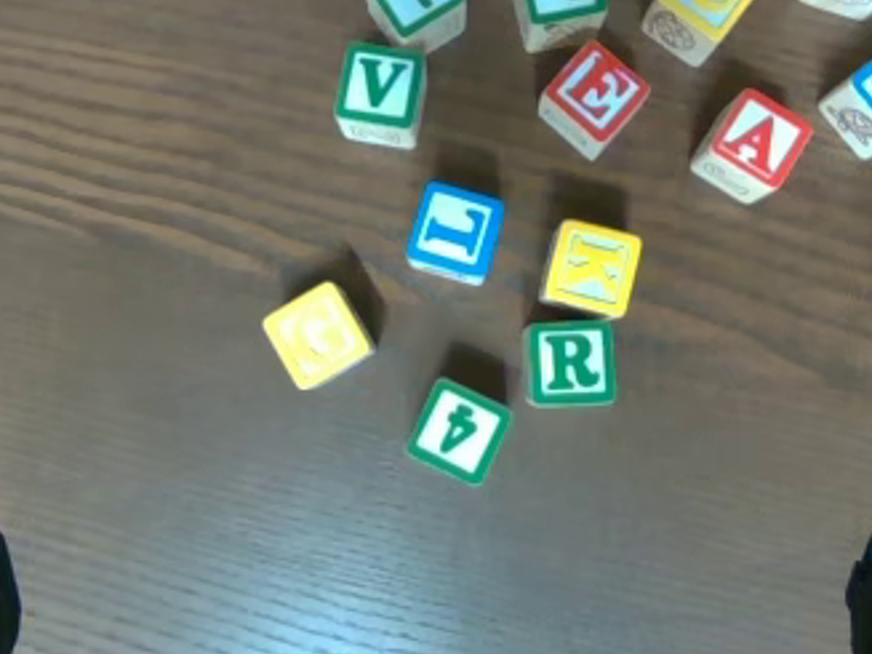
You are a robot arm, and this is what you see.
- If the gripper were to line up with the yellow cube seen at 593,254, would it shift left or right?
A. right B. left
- A
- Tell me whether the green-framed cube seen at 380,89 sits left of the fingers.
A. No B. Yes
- B
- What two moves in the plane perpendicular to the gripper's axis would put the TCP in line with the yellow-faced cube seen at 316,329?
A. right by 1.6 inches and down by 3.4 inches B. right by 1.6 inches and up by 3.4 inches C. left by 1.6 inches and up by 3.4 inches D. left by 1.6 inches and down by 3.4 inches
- D
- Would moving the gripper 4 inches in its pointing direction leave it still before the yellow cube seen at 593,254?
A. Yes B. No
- A
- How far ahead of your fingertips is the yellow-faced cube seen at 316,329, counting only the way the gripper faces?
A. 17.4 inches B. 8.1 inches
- B
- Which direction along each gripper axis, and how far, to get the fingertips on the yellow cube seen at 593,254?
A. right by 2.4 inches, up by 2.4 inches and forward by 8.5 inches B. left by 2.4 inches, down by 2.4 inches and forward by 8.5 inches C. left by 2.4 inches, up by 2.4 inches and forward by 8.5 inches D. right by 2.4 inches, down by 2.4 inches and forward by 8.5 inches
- D
